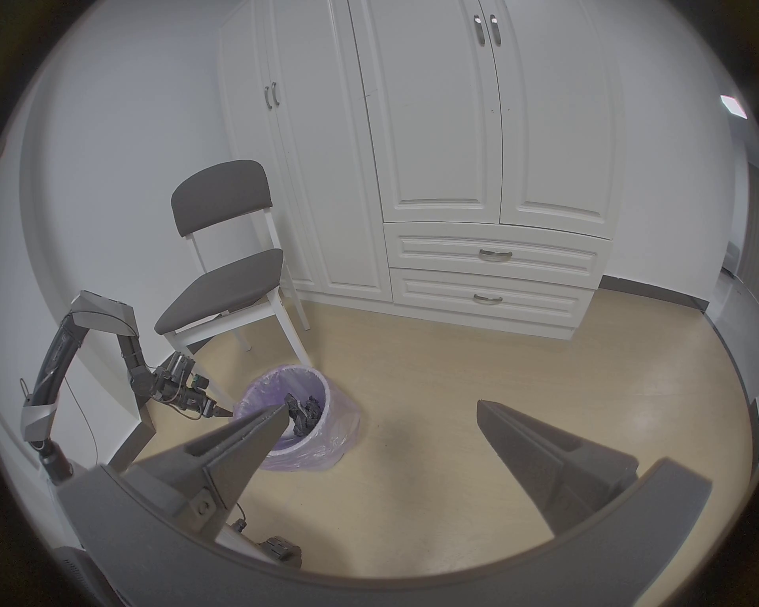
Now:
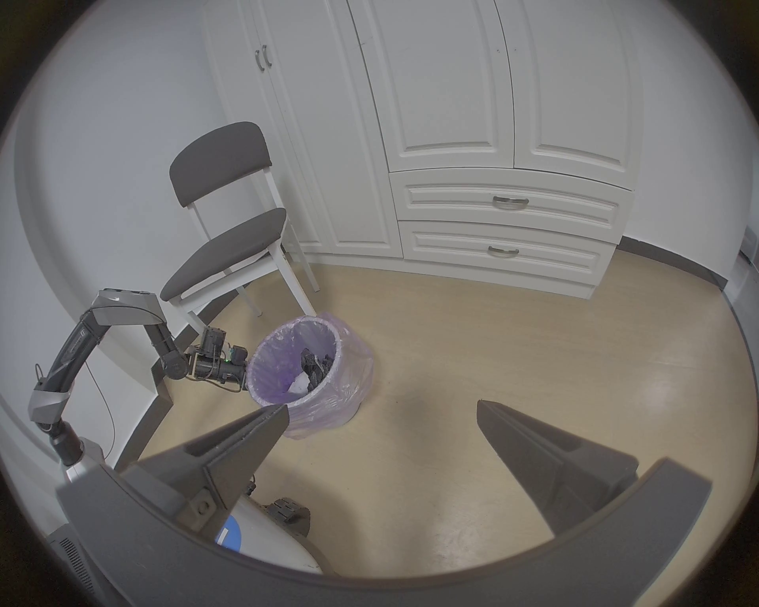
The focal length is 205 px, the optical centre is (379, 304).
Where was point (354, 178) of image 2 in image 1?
[350, 224]
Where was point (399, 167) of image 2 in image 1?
[393, 218]
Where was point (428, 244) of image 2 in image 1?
[417, 290]
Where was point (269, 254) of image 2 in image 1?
[268, 300]
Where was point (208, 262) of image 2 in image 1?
[206, 301]
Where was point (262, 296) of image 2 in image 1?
[252, 330]
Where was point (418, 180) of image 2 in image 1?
[410, 231]
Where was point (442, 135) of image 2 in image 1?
[435, 191]
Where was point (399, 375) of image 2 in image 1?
[388, 418]
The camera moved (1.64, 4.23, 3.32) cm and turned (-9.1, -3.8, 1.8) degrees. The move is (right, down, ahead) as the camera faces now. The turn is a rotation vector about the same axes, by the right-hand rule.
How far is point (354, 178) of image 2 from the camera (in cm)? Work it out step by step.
Same point in image 1: (350, 224)
Lens distortion: too large to triangulate
Estimated depth ≈ 70.1 cm
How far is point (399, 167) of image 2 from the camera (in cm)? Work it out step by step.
Same point in image 1: (393, 218)
Lens distortion: too large to triangulate
Estimated depth ≈ 60.7 cm
